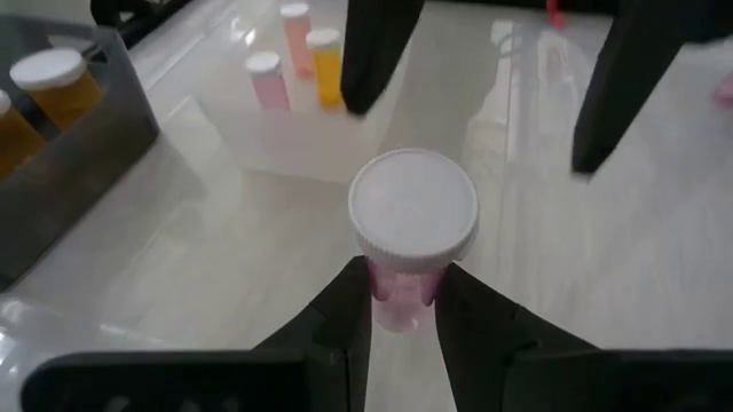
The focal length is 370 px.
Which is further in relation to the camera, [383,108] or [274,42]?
[274,42]

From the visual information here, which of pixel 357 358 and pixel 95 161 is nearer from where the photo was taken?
pixel 357 358

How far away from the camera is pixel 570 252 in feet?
0.776

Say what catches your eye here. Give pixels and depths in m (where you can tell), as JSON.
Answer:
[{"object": "clear container", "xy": [300, 135]}, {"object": "small pinkish bottle", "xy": [409, 234], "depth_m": 0.073}]

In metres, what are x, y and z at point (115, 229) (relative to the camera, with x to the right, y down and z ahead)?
(-0.181, 0.014, 0.261)

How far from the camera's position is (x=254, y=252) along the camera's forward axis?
245mm

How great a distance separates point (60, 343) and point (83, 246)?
0.069 meters

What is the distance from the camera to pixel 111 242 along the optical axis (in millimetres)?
255

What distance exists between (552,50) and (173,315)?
0.413 metres

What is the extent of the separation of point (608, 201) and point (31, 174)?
1.243 feet

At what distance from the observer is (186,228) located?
260 mm

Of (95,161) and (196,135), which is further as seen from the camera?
(196,135)

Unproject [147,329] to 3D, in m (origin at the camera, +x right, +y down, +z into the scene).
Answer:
(-0.131, 0.070, 0.216)

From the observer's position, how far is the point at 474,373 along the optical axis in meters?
0.074

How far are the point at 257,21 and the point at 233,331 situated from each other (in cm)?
37.9

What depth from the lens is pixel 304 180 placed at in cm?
28.3

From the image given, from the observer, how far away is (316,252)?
244 mm

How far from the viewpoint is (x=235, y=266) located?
240 mm
